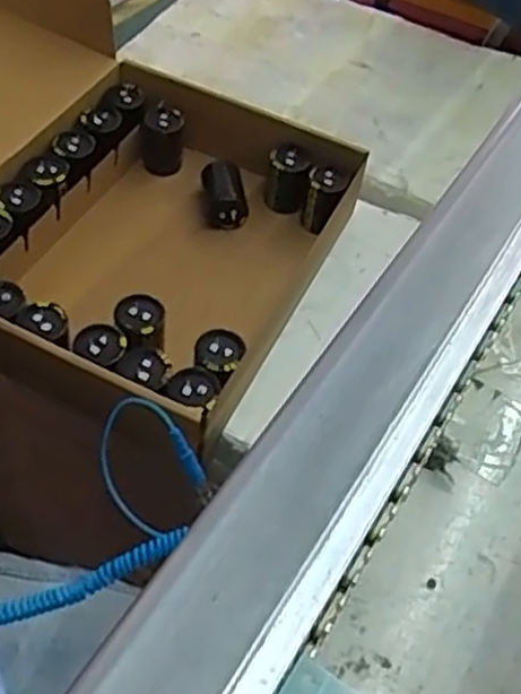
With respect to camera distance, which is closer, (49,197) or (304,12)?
(49,197)

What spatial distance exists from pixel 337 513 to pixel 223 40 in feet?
2.39

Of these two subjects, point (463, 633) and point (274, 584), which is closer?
point (274, 584)

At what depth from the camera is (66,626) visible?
1.443 ft

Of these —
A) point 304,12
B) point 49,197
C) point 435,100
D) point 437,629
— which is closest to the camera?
point 437,629

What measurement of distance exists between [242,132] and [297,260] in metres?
0.13

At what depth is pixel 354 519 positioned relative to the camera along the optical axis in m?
0.28

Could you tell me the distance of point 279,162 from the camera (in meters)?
0.67

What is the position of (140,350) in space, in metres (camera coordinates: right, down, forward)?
(-0.080, 0.002, 0.537)

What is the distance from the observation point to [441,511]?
0.41 meters

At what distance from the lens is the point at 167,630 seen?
242 millimetres

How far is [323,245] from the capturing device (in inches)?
27.40

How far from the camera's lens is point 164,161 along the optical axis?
709 mm

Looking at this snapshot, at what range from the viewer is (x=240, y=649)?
244mm

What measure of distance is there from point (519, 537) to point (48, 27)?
59.5 centimetres

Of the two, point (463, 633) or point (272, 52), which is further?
point (272, 52)

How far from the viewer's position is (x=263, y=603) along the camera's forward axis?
0.826ft

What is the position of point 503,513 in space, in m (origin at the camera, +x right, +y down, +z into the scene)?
(0.118, 0.080, 0.406)

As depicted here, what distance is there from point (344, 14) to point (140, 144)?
0.36m

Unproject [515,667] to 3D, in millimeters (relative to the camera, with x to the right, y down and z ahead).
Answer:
(110, 137, 366)

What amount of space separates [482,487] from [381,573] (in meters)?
0.07

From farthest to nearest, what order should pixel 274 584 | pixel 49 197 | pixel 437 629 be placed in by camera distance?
pixel 49 197, pixel 437 629, pixel 274 584
